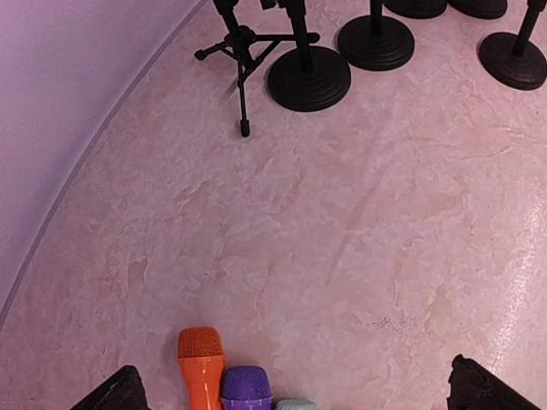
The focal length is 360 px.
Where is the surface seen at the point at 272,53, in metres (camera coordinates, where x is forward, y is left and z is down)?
(0.505, 0.003, -0.225)

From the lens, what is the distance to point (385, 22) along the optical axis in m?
0.467

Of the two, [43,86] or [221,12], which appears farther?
[43,86]

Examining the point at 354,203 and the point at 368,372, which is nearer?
the point at 368,372

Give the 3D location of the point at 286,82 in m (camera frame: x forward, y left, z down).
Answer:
(0.459, -0.016, -0.162)

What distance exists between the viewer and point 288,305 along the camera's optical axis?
14.19 inches

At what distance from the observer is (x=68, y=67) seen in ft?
1.464

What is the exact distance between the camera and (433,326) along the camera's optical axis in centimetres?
32.0

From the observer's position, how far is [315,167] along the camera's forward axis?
1.363 ft

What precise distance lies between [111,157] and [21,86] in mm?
173

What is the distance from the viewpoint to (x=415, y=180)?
0.383 m

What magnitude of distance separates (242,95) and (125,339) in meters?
0.332

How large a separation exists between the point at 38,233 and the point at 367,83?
1.756 feet

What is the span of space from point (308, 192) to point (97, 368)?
0.334 m

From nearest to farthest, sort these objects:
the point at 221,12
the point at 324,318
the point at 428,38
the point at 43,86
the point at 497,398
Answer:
the point at 497,398 < the point at 324,318 < the point at 221,12 < the point at 43,86 < the point at 428,38

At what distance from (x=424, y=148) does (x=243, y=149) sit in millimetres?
220

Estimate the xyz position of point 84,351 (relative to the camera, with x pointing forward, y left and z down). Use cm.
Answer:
(38.6, 24.0, 18.2)

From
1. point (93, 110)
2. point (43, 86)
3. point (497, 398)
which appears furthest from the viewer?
point (93, 110)

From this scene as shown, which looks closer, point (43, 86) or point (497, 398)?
point (497, 398)

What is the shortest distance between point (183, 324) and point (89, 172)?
0.911 feet

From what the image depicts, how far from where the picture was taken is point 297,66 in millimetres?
461

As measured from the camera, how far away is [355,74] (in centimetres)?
45.9

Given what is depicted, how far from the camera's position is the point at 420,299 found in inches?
13.12
